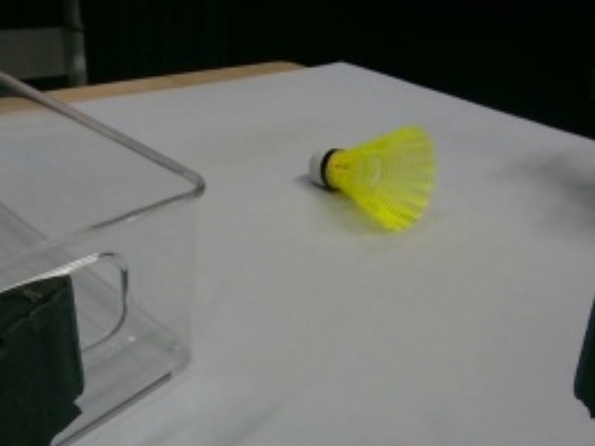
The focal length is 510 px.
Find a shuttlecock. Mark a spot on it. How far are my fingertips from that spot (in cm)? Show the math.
Where the fingertips would meet: pixel (324, 312), depth ≈ 11.4 cm
Shuttlecock: pixel (382, 170), depth ≈ 32.6 cm
Ahead = object depth - fingertip depth = 32.6 - 11.4 = 21.2 cm
Right of the fingertips ≈ 5.6 cm
Down from the fingertips ≈ -7.8 cm
Straight-line distance = √(ahead² + right² + down²) = √(21.2² + 5.6² + (-7.8)²) = 23.3 cm
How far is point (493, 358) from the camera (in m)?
0.233
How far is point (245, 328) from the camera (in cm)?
22.8
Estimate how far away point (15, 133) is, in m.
0.236
